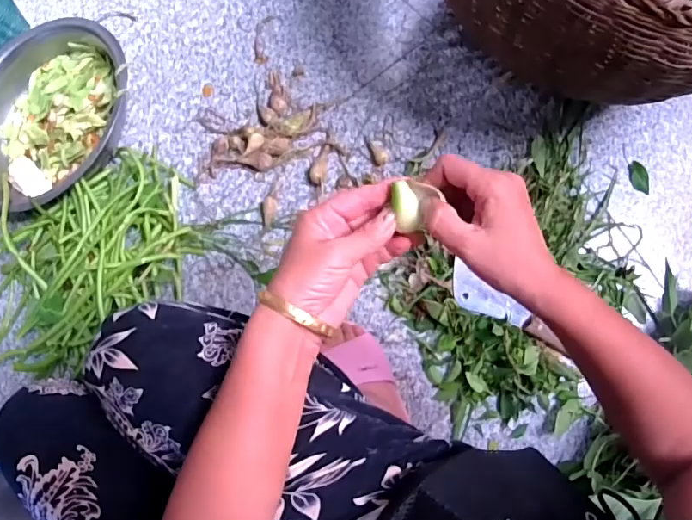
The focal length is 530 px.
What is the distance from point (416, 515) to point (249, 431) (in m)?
0.124

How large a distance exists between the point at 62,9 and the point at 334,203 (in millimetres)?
813

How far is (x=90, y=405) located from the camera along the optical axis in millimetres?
365

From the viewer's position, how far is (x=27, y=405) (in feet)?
1.122

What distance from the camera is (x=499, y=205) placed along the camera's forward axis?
33.2 centimetres

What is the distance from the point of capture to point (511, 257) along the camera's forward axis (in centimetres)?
33.1

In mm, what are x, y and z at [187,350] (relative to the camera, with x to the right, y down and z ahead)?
(-115, 65, 366)

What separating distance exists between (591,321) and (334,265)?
18.0cm

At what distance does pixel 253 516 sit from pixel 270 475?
0.099 feet

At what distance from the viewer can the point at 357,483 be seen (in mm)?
357

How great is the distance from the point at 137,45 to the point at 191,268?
0.407m

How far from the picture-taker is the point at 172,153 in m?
0.763

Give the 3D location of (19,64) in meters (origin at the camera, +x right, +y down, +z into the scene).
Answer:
(-0.544, -0.343, 0.729)

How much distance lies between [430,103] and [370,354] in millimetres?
375

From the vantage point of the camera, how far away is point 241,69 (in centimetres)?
78.0

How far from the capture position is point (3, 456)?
32.2 centimetres

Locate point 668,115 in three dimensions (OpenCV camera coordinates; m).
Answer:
(0.535, -0.238, 0.727)

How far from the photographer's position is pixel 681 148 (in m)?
0.719
